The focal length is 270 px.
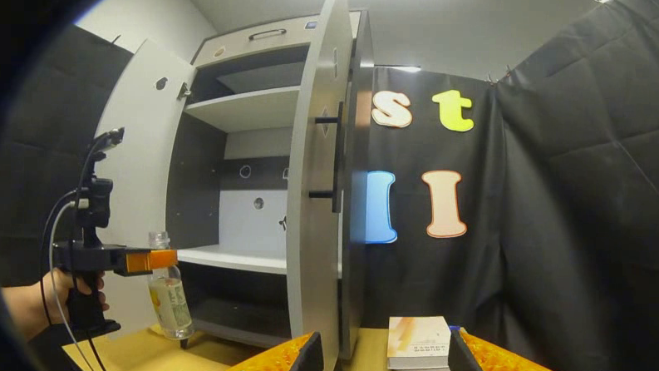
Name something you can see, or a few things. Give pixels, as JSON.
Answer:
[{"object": "black handle", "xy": [336, 160]}]

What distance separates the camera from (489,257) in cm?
91.5

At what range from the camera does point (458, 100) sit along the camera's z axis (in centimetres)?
113.2

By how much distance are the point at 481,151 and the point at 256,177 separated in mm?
958

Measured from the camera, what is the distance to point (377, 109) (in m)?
1.125

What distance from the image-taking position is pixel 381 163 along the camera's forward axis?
1.058 metres

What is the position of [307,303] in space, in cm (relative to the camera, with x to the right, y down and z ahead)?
(-3.1, 15.4, 28.2)

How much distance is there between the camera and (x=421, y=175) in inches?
40.61

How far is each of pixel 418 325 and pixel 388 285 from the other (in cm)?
32.0

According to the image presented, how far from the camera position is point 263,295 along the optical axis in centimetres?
82.2

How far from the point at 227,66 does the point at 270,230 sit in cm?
63.7

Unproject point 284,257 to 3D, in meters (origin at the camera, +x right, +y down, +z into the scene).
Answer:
(-0.125, 0.211, 0.675)

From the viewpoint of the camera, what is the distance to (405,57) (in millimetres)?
1363

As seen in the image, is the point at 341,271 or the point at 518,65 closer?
the point at 341,271

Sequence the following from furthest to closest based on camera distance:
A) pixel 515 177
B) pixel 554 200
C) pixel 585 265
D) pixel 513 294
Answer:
1. pixel 515 177
2. pixel 513 294
3. pixel 554 200
4. pixel 585 265

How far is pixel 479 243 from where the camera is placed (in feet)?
3.077

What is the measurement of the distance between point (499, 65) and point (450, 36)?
374 millimetres

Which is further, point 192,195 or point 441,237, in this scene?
point 441,237
